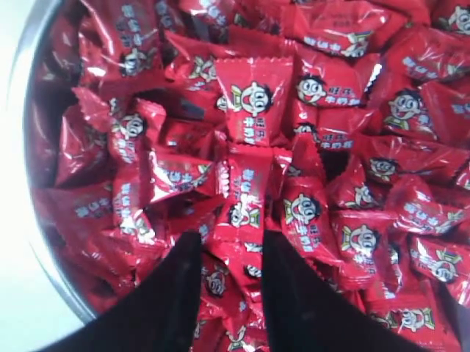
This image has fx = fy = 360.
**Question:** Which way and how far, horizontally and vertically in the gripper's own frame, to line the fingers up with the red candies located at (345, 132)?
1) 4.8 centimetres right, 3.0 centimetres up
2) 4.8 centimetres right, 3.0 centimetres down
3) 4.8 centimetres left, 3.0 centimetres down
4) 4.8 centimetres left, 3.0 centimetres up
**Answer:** 1

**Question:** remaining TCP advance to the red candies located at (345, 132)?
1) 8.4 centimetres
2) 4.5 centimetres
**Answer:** 2

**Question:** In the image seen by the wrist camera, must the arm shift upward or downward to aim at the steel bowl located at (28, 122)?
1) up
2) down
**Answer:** 1

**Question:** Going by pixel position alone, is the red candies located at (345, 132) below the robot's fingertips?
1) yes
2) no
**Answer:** 2

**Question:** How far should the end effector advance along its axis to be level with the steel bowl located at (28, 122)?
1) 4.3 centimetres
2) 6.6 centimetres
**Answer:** 1

